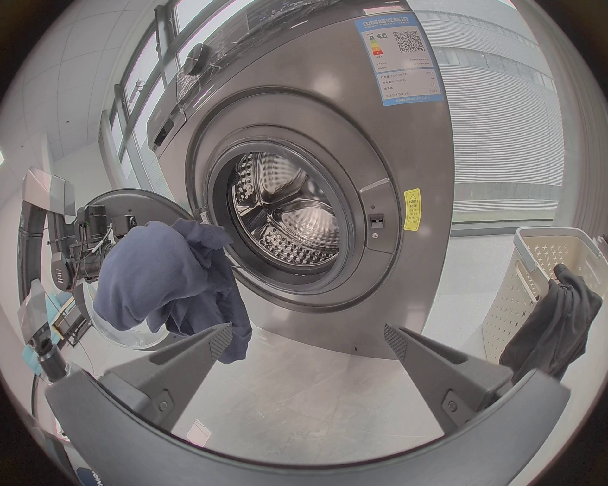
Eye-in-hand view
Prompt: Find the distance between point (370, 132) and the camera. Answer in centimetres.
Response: approximately 15.1cm

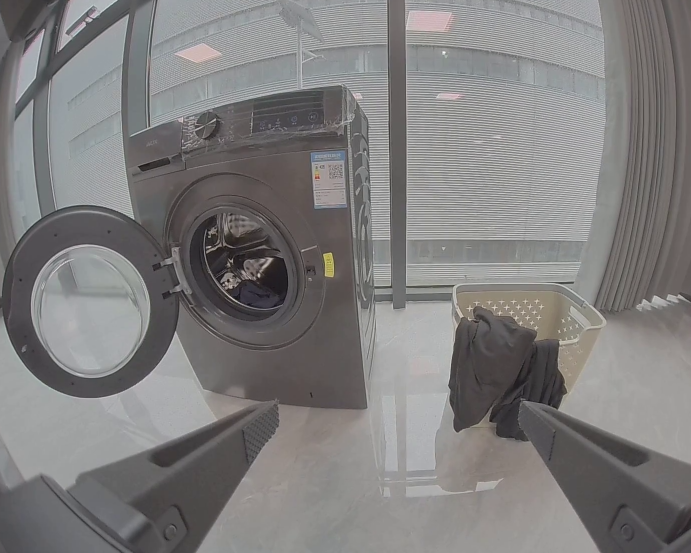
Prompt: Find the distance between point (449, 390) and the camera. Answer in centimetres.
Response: approximately 76.6cm

